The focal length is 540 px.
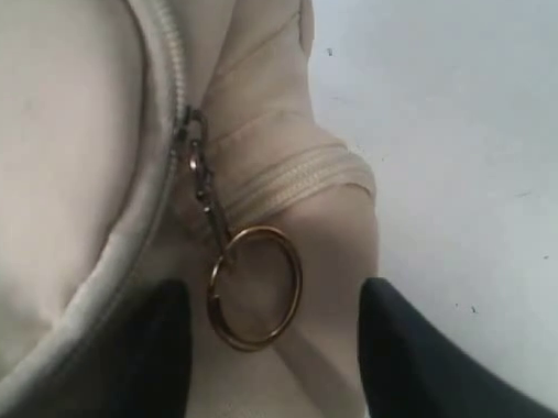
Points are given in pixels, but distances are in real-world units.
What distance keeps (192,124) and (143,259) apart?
0.031m

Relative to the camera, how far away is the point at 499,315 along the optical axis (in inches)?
10.74

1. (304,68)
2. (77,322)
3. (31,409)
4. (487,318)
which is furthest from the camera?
(487,318)

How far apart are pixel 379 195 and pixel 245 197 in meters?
0.182

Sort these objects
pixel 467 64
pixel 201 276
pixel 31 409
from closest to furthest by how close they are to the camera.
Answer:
pixel 31 409 → pixel 201 276 → pixel 467 64

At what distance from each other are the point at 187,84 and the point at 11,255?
0.050m

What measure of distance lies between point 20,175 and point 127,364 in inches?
1.77

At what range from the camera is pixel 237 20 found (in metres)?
0.141

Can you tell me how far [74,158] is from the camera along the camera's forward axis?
0.338 feet

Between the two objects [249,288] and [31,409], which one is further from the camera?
[249,288]

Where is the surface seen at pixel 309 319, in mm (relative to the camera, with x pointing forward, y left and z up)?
(147, -8, -29)

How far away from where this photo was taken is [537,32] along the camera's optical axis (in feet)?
1.350

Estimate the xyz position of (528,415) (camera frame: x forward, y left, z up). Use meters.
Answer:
(0.071, -0.031, -0.026)

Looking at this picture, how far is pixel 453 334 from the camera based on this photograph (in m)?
0.264

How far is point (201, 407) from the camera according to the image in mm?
126

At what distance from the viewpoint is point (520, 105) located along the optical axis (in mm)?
362

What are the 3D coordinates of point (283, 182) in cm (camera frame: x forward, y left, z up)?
(13.9, -0.1, 0.7)

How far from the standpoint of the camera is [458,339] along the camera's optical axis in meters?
0.263

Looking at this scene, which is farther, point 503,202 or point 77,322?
point 503,202

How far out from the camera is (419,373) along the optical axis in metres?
0.083

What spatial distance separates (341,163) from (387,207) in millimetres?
160

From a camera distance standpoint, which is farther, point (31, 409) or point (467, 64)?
point (467, 64)
